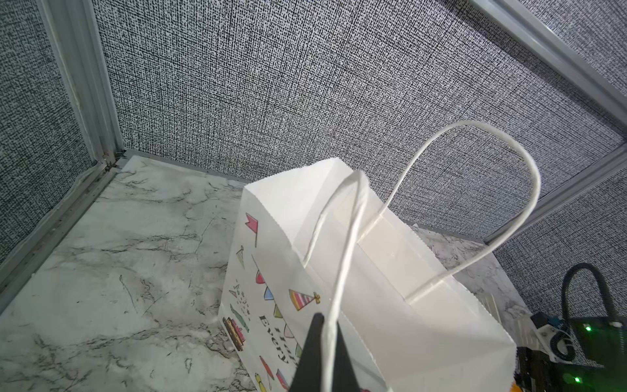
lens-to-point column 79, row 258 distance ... 30.2 centimetres.
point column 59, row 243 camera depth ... 30.4 centimetres.
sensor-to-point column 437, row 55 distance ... 40.5 centimetres.
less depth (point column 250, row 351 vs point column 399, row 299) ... Point column 399, row 299.
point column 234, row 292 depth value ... 24.7 centimetres.
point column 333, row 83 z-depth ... 42.2 centimetres.
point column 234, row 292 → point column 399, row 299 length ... 17.7 centimetres.
